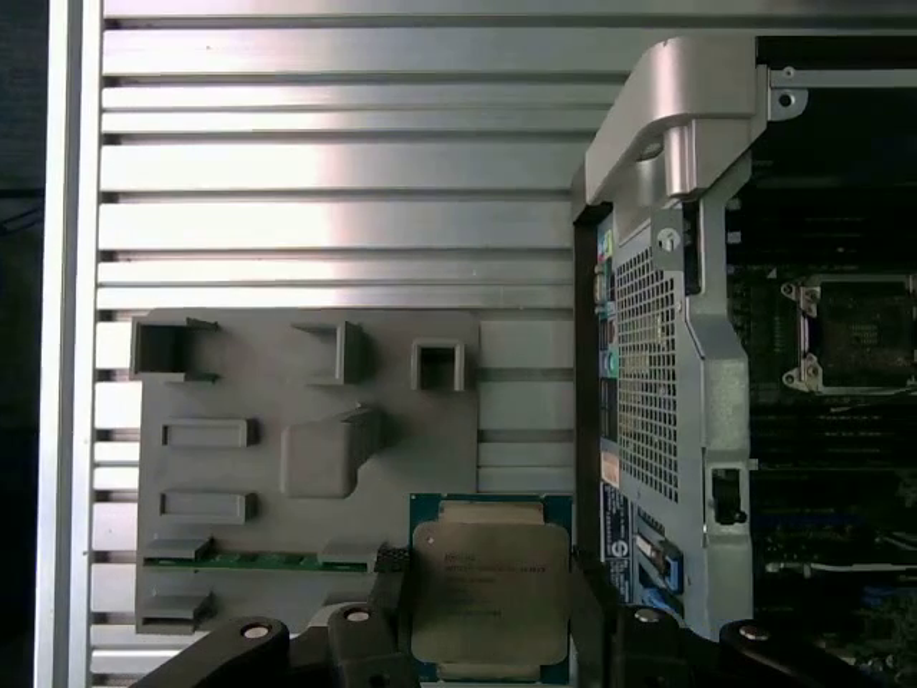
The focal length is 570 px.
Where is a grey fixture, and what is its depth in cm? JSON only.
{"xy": [310, 459], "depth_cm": 22.7}
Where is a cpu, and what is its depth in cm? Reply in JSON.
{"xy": [487, 595], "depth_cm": 15.2}
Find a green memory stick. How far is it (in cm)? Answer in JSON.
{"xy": [271, 561], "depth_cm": 35.0}
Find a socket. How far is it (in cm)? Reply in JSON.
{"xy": [860, 333], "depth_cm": 34.9}
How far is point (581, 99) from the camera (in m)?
0.379
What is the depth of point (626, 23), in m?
0.381
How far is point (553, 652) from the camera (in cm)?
15.1
